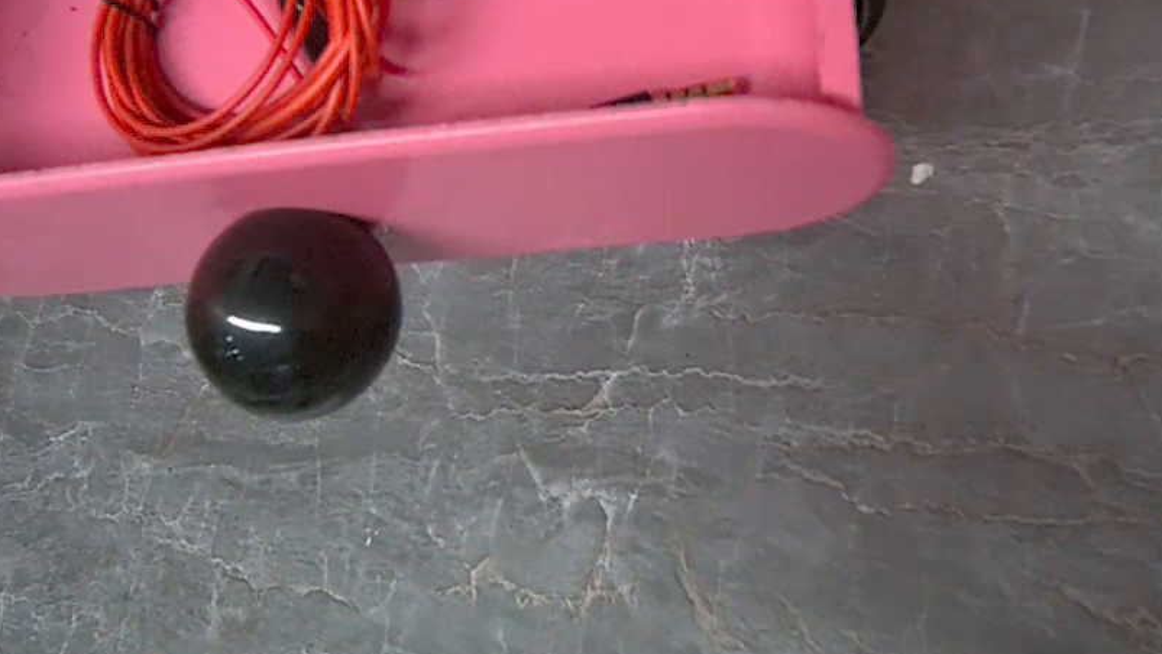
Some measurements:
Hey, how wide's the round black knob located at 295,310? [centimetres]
Side to side, the width of the round black knob located at 295,310 is about 2.9 centimetres.
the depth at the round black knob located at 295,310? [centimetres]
From the lens, the round black knob located at 295,310 is about 13.7 centimetres away.
